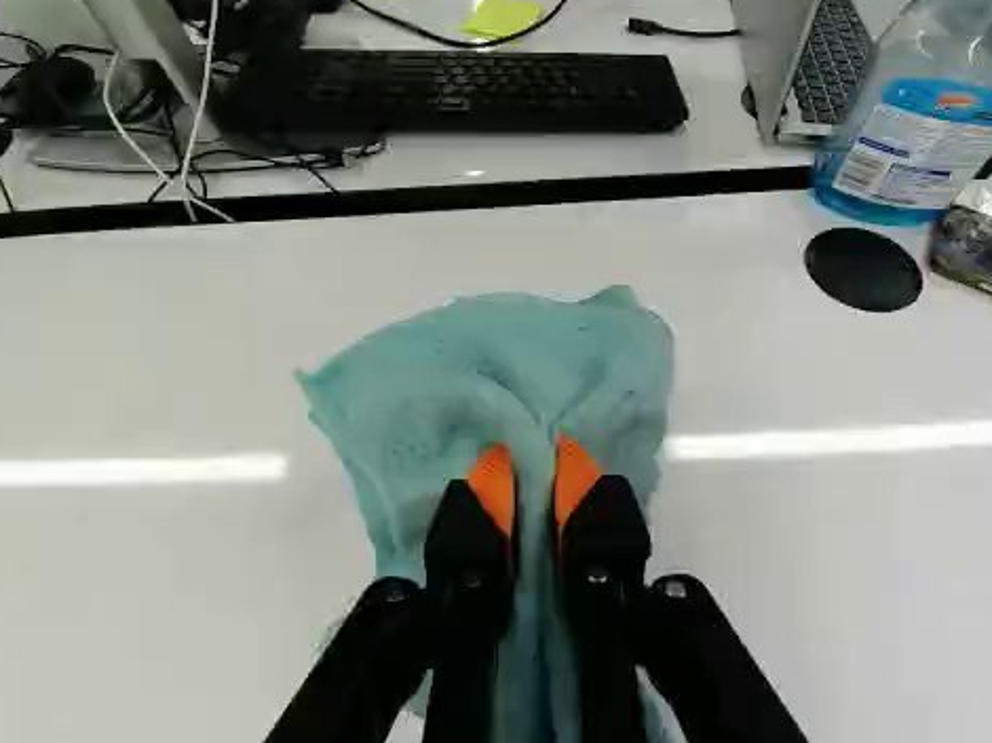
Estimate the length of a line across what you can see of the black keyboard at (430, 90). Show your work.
Physical span ≈ 42.9 cm
Endpoints: (226, 92), (678, 89)
Span in the image = sqrt((678 - 226)^2 + (92 - 89)^2) = 452 px
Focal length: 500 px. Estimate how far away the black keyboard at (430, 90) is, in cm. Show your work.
Distance = focal length * physical span / span in the image = 500 * 42.9 / 452 = 47.5 cm
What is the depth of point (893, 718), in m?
0.26
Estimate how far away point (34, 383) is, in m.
0.35
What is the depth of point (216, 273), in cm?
40.6
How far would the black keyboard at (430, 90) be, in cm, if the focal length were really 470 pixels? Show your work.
Distance = focal length * physical span / span in the image = 470 * 42.9 / 452 = 44.6 cm
